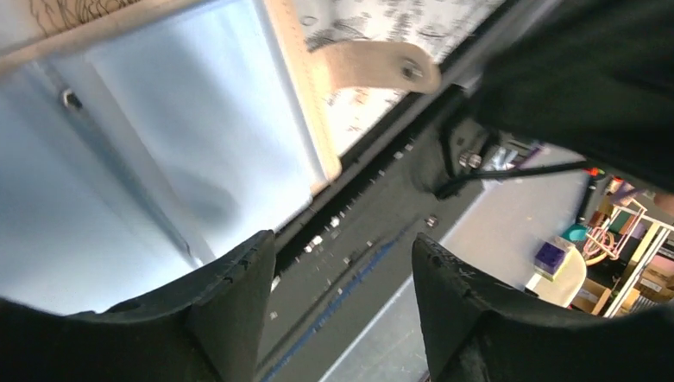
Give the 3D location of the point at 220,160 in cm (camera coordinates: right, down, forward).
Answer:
(-4.3, -1.1, 13.9)

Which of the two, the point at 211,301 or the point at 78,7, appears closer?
the point at 211,301

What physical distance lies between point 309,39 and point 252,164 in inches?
2.25

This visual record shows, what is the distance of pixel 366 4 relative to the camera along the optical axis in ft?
0.541

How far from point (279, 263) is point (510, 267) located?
417 millimetres

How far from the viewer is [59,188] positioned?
0.112 meters

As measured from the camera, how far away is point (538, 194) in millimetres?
453

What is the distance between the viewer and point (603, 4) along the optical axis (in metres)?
0.084

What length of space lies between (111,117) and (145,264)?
0.058 meters

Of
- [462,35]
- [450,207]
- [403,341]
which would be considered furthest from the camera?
[403,341]

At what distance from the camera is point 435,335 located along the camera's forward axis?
106mm

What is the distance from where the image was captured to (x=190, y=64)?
117mm

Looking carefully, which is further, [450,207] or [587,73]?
[450,207]

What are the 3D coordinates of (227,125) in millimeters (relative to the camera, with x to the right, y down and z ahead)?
(-39, -23, 135)

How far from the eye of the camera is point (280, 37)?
0.137m

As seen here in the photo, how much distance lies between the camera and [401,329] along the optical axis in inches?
13.67

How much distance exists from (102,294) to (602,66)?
0.167 meters

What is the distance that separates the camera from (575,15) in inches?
3.49

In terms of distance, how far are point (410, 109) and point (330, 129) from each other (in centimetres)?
6.5

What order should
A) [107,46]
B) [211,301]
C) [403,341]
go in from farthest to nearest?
[403,341], [107,46], [211,301]

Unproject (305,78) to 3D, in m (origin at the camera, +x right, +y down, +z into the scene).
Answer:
(-0.013, -0.047, 0.154)

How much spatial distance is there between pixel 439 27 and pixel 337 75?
0.253ft

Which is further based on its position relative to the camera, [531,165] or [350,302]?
[531,165]
